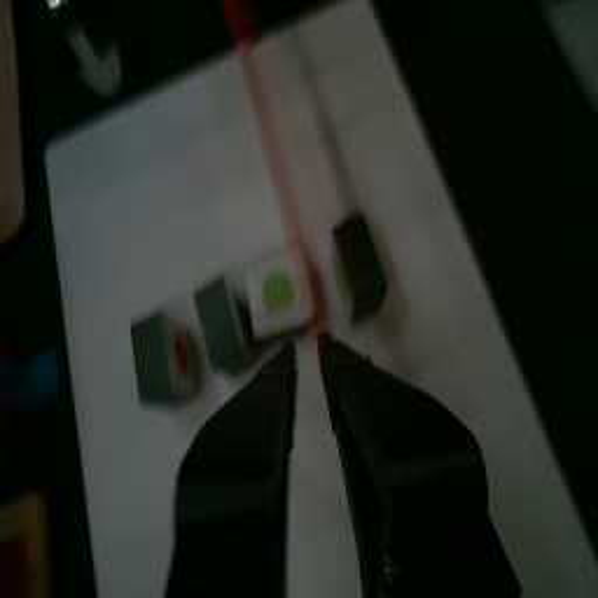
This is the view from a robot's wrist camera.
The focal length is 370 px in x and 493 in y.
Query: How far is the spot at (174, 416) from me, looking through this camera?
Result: Close to 242 millimeters.
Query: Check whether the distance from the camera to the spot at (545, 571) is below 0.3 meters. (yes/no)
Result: yes
